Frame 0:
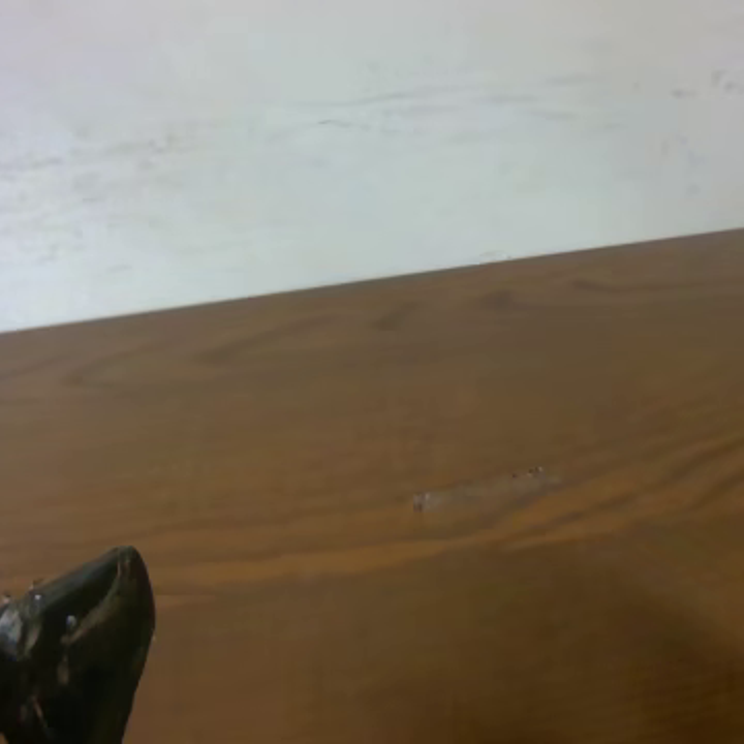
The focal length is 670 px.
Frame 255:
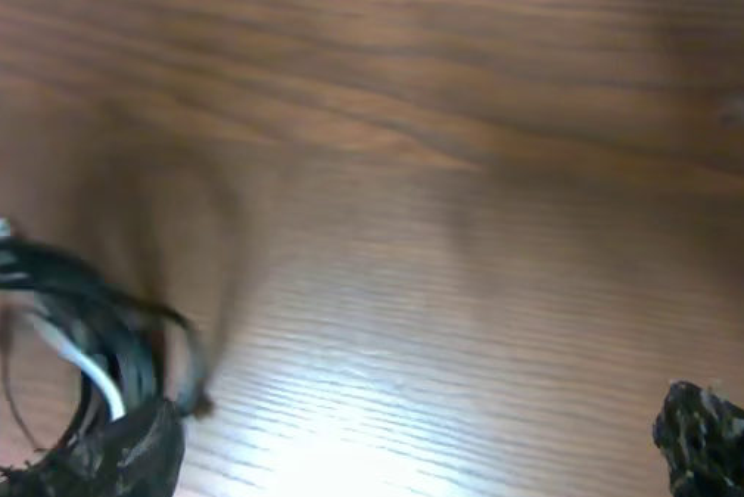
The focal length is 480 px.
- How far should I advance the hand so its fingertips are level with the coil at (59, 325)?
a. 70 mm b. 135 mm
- b. 135 mm
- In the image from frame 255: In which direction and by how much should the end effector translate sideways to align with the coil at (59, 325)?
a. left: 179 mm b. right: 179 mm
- a. left: 179 mm
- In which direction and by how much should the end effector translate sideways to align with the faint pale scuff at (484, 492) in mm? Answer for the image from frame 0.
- Right: 4 mm
